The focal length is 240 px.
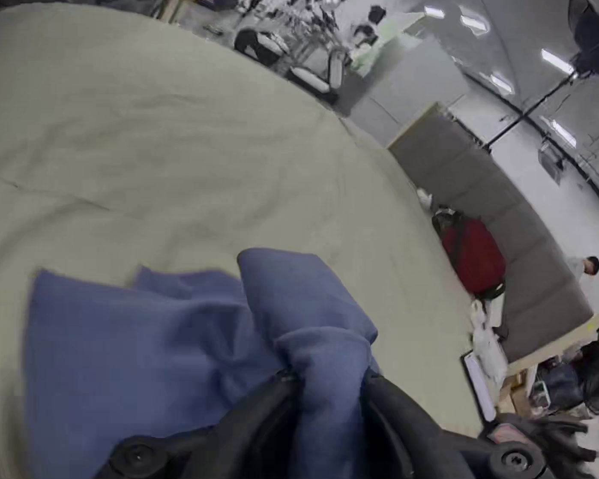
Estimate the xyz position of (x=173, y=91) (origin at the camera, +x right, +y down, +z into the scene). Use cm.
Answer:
(-17.9, -20.5, 27.4)

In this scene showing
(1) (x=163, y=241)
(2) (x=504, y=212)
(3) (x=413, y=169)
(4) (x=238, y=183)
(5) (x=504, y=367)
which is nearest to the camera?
(1) (x=163, y=241)

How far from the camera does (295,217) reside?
265mm

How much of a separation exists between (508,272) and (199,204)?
0.892 metres

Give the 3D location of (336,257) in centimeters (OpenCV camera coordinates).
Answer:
(4.1, 2.0, 26.8)

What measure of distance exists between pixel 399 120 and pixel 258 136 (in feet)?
10.841

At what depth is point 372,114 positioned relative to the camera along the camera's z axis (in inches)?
113.96

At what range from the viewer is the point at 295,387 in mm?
78

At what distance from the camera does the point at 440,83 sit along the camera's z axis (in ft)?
7.995

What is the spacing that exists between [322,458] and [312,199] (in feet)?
0.935

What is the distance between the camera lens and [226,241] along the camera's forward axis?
188 mm

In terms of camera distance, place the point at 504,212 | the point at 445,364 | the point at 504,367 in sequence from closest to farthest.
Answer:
1. the point at 445,364
2. the point at 504,367
3. the point at 504,212

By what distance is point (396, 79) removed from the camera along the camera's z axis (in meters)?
2.498

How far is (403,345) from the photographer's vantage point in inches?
9.78

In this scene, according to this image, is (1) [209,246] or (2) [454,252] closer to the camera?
(1) [209,246]

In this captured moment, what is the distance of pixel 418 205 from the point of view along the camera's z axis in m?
0.774

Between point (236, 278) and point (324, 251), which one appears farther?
point (324, 251)

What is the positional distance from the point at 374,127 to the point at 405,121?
1.476 feet

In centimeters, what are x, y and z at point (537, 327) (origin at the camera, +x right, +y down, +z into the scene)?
(74.7, 26.8, 48.1)

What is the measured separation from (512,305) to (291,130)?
0.837 metres

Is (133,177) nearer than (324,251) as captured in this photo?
Yes

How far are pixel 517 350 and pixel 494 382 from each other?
0.282m

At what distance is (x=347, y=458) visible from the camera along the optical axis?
59mm
